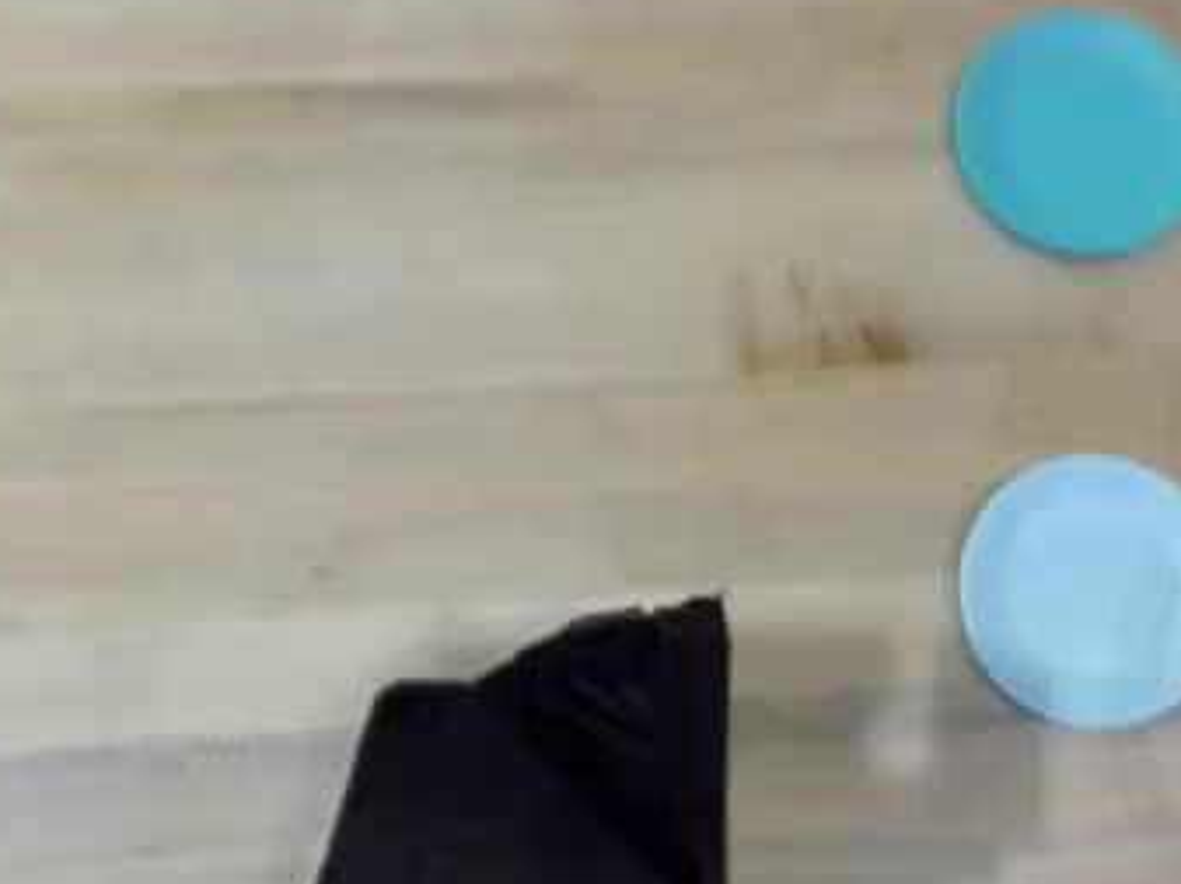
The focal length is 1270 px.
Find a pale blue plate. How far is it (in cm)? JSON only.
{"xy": [1098, 581], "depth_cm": 53.2}
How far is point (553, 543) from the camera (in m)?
0.52
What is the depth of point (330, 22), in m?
0.55
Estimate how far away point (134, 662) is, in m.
0.51
